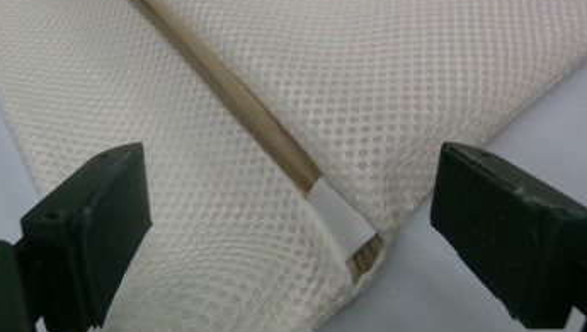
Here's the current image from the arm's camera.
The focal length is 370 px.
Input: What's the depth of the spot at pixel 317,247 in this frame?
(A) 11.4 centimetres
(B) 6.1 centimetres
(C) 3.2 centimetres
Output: (A) 11.4 centimetres
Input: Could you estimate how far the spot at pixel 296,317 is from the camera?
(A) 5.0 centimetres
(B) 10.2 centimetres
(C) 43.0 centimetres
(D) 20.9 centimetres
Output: (B) 10.2 centimetres
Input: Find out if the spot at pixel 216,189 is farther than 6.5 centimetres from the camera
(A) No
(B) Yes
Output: (B) Yes
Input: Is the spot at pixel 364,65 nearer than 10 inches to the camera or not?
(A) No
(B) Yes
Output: (B) Yes
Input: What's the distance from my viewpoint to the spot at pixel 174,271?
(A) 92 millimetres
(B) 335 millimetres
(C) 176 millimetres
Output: (A) 92 millimetres
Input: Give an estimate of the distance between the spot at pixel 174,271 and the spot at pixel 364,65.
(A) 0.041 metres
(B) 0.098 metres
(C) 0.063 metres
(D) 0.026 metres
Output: (B) 0.098 metres
